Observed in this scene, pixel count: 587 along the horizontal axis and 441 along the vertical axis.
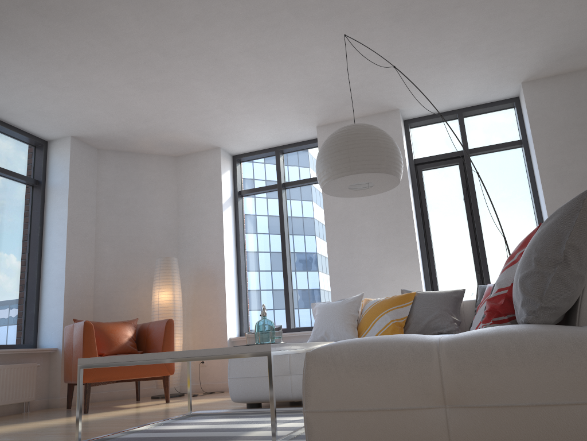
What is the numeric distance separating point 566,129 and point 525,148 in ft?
1.62

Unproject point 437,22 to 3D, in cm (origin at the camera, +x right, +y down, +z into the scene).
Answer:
(122, -167, 429)

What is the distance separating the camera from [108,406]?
4.93 metres

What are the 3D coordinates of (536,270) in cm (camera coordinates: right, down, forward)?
(81, 17, 170)

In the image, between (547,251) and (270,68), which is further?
(270,68)

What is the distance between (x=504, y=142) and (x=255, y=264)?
10.9 ft

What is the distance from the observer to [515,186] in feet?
18.6

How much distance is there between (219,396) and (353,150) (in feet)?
10.5

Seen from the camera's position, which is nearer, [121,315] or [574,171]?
[574,171]

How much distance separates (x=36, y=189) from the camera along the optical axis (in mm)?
5865

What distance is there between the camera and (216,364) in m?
5.95

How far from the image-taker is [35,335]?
5.47 meters

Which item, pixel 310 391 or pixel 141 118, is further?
pixel 141 118

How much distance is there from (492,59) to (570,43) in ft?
2.29

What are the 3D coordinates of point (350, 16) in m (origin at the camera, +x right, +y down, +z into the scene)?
(0.47, -1.66, 4.14)

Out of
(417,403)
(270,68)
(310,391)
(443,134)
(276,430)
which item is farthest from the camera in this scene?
(443,134)

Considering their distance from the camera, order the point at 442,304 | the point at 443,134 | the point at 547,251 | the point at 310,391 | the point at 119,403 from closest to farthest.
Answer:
the point at 310,391 → the point at 547,251 → the point at 442,304 → the point at 119,403 → the point at 443,134

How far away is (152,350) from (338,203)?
2557 mm

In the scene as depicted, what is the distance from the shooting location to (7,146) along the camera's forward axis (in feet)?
18.5

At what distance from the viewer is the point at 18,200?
5660 millimetres

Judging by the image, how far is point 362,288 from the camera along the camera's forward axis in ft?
18.2

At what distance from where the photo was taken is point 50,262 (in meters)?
5.64

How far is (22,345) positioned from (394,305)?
3.85m
